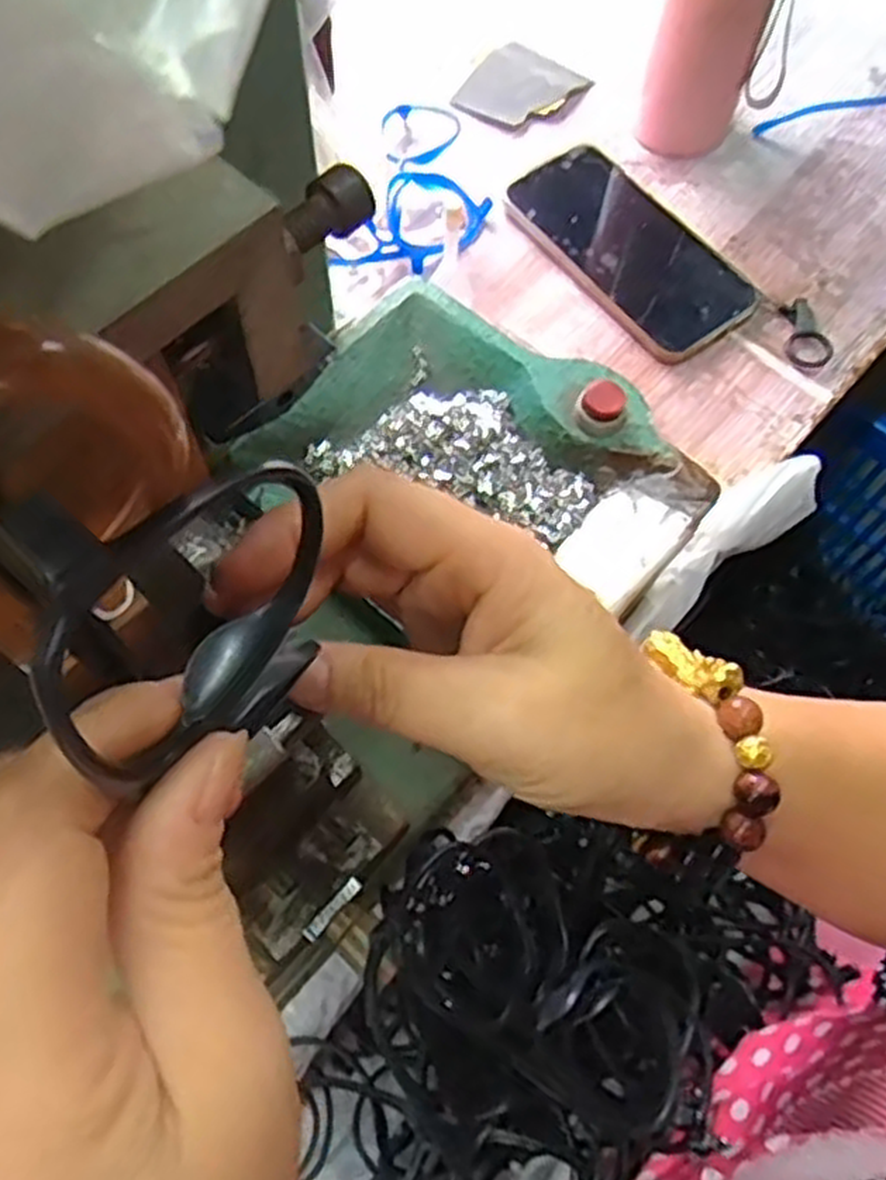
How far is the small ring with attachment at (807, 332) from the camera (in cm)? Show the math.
Edge pixels: (781, 304), (820, 370)
Real span across the line of sight ≈ 4.5 cm
Span in the image = √((820 − 781)² + (370 − 304)²) = 77 px
Focal length ≈ 880 px
Depth = focal length × real span ÷ span in the image = 880 × 4.5 ÷ 77 = 51.4 cm
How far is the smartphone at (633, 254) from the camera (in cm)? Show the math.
Edge pixels: (536, 167), (720, 340)
Real span across the line of sight ≈ 15.6 cm
Span in the image = √((720 − 536)² + (340 − 167)²) = 253 px
Depth = focal length × real span ÷ span in the image = 880 × 15.6 ÷ 253 = 54.3 cm
